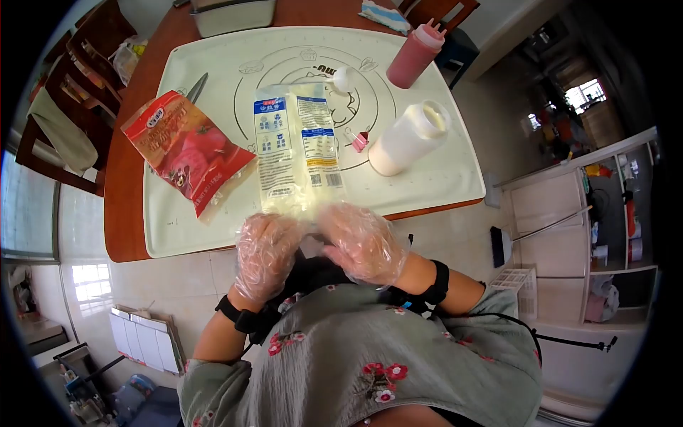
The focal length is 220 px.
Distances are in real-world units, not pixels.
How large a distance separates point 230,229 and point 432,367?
1.028ft

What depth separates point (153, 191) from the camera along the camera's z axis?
280mm

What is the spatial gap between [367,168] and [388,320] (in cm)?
24.5

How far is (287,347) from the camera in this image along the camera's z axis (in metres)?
0.219

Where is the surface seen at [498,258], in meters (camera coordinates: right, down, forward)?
(1.278, 0.335, 1.329)

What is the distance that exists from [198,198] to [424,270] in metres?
0.336

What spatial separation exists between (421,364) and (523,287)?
1889 millimetres

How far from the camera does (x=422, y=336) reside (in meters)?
0.214

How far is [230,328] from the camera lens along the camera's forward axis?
0.847 ft

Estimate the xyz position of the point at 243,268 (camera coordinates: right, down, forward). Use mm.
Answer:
(-125, 73, 280)

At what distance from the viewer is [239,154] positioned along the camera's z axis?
0.295 meters

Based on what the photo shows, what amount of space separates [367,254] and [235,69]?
0.427 m

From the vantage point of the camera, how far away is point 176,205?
0.949 ft

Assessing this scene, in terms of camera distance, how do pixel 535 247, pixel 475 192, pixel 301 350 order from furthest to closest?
1. pixel 535 247
2. pixel 475 192
3. pixel 301 350

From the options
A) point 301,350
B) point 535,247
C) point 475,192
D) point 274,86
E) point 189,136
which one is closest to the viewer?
point 301,350

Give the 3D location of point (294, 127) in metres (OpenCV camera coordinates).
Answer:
(-0.065, -0.145, 0.338)

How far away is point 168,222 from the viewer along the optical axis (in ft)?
0.922

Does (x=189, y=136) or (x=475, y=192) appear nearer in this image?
(x=189, y=136)

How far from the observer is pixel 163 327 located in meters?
0.762

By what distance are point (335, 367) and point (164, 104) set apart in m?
0.493

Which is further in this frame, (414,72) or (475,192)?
(475,192)

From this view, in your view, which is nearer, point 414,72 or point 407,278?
point 407,278

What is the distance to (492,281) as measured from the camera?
4.468 feet
